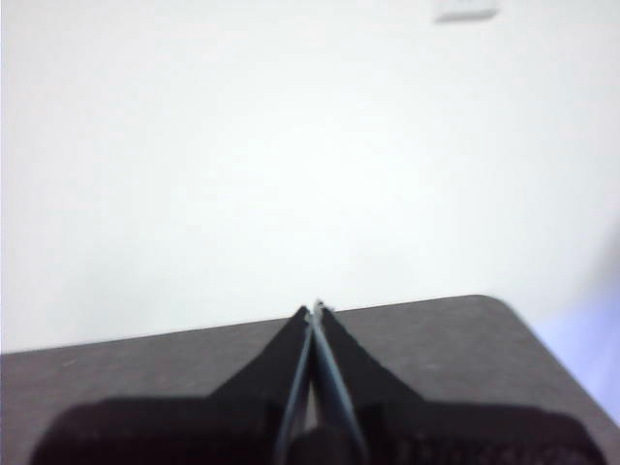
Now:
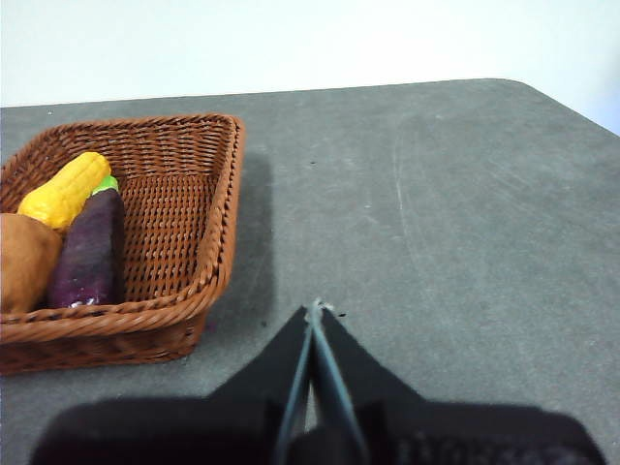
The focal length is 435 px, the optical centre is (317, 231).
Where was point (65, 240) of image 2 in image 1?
out of view
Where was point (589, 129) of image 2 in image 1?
[579, 389]
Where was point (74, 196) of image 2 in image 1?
out of view
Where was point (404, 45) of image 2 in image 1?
[403, 278]
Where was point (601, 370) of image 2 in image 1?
out of view
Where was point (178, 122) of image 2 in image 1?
hidden
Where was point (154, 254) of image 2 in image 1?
out of view
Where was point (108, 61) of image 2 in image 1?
[137, 306]
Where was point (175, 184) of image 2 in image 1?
out of view
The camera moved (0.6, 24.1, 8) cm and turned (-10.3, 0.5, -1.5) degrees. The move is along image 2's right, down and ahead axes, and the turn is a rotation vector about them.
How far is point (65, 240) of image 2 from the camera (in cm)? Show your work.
Same point in image 1: out of view, so can't triangulate
Estimated depth ≈ 29.5 cm
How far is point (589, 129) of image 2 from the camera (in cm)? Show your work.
Same point in image 1: (579, 389)
Lens distortion: small
Corrected for the turn = (579, 389) rotated by (10.3, -0.5, 1.5) degrees = (559, 311)
Disparity in y = 311 - 129 = 182 px
Pixels from centre = 311 - 231 = 80 px
Depth = (focal length × move down - pixels from centre × move ahead) / disparity = (435 × 24.1 - 80 × 8) / 182 = (10483.5 - 640) / 182 = 9843.5 / 182 = 54.1 cm
